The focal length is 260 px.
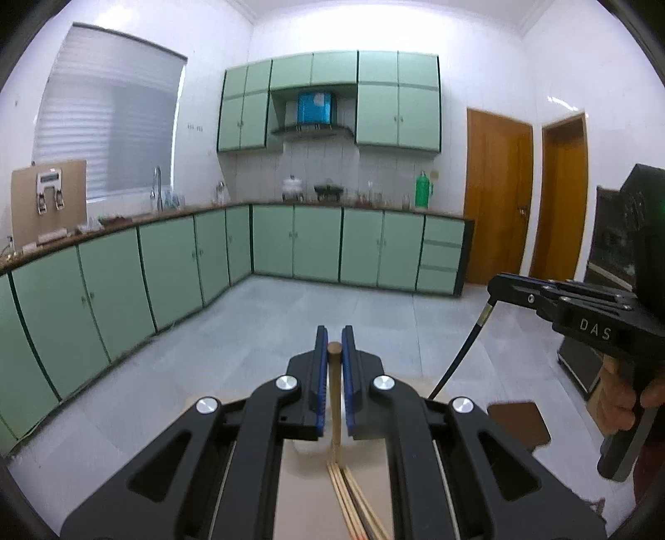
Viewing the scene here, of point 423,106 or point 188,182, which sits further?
point 188,182

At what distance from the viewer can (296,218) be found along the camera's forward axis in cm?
233.0

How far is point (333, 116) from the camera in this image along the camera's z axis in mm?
2321

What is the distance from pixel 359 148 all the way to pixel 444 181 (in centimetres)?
95.4

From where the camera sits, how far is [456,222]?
6.565 ft

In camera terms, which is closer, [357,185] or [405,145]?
[405,145]

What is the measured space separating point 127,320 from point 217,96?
8.140ft

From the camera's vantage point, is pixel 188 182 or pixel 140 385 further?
pixel 188 182

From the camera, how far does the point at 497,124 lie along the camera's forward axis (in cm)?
205.7

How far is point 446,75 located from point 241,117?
2.30 metres

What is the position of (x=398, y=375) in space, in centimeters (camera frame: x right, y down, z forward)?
(33.4, 54.9, 124.4)

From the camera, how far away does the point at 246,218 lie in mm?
2347

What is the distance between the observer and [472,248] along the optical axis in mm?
2552

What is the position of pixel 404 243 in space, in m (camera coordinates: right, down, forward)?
(0.602, -0.246, 2.167)

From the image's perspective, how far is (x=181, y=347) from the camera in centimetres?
130.3

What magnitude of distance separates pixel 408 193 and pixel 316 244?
1.12 m

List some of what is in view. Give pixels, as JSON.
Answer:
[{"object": "wooden stick", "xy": [335, 399]}]

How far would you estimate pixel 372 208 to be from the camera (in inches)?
84.54
